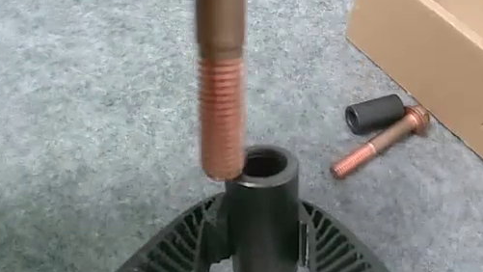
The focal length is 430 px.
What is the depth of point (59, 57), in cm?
28.3
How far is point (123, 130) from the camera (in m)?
0.260
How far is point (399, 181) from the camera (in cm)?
26.6
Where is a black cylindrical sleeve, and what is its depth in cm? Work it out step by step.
Location: (261, 213)
Edges: (226, 216), (298, 218)
Size in the image = √((298 - 226)² + (218 - 216)²) = 72 px
Physical size ≈ 1.9 cm
Depth = focal length × physical size / size in the image = 430 × 1.9 / 72 = 11.3 cm
